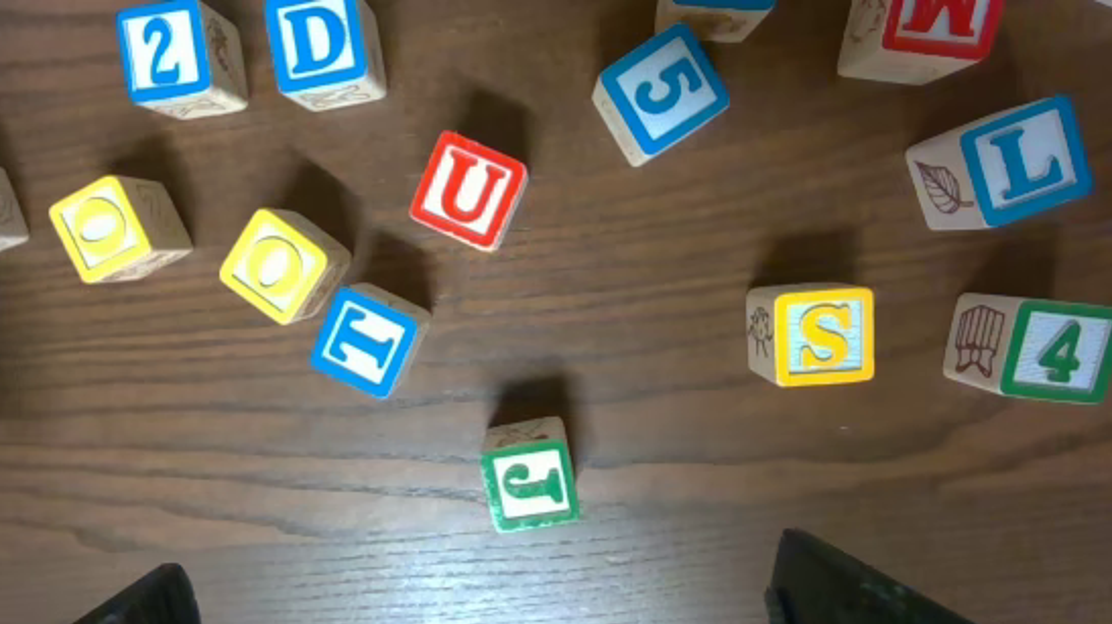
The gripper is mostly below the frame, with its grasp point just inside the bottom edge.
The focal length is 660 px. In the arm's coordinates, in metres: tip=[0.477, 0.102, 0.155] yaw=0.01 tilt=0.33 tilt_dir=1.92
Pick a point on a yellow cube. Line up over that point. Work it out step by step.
Yellow cube: at (118, 226)
Spot straight below the gripper: (512, 405)
Offset right in the image ≈ -0.135 m
Offset up in the image ≈ 0.065 m
Image right, in the arm's axes = (cos(yaw), sin(yaw)) = (cos(0.01), sin(0.01)) = (1.000, 0.010)
Image up, in the arm's axes = (-sin(yaw), cos(yaw)) = (-0.010, 1.000)
Move = offset right × image right + offset up × image up = -0.135 × (1.000, 0.010) + 0.065 × (-0.010, 1.000) = (-0.136, 0.064) m
Goal = tip + move = (0.477, 0.102) + (-0.136, 0.064) = (0.341, 0.166) m
Length of the move = √((-0.136)² + 0.064²) = 0.150 m
Lined up to begin with (within 0.02 m)? 0.150 ≥ 0.02, so no
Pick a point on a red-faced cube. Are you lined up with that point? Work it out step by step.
Red-faced cube: at (476, 179)
Spot straight below the gripper: (512, 405)
Offset right in the image ≈ -0.011 m
Offset up in the image ≈ 0.079 m
Image right, in the arm's axes = (cos(yaw), sin(yaw)) = (cos(0.01), sin(0.01)) = (1.000, 0.010)
Image up, in the arm's axes = (-sin(yaw), cos(yaw)) = (-0.010, 1.000)
Move = offset right × image right + offset up × image up = -0.011 × (1.000, 0.010) + 0.079 × (-0.010, 1.000) = (-0.012, 0.079) m
Goal = tip + move = (0.477, 0.102) + (-0.012, 0.079) = (0.465, 0.181) m
Length of the move = √((-0.012)² + 0.079²) = 0.080 m
Lined up (within 0.02 m)? 0.080 ≥ 0.02, so no
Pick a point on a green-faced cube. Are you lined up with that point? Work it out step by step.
Green-faced cube: at (525, 448)
Spot straight below the gripper: (512, 405)
Offset right in the image ≈ 0.006 m
Offset up in the image ≈ -0.009 m
Image right, in the arm's axes = (cos(yaw), sin(yaw)) = (cos(0.01), sin(0.01)) = (1.000, 0.010)
Image up, in the arm's axes = (-sin(yaw), cos(yaw)) = (-0.010, 1.000)
Move = offset right × image right + offset up × image up = 0.006 × (1.000, 0.010) + (-0.009) × (-0.010, 1.000) = (0.006, -0.009) m
Goal = tip + move = (0.477, 0.102) + (0.006, -0.009) = (0.483, 0.093) m
Length of the move = √(0.006² + (-0.009)²) = 0.011 m
Lined up (within 0.02 m)? 0.011 < 0.02, so yes
